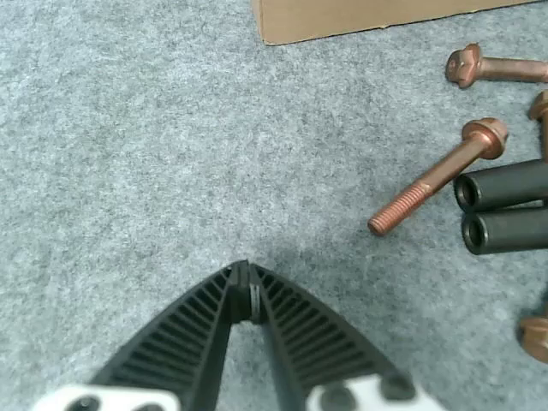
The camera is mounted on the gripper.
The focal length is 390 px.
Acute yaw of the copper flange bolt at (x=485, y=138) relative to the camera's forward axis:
47°
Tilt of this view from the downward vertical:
22°
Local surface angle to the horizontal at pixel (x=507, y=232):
4°
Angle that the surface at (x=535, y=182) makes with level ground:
3°
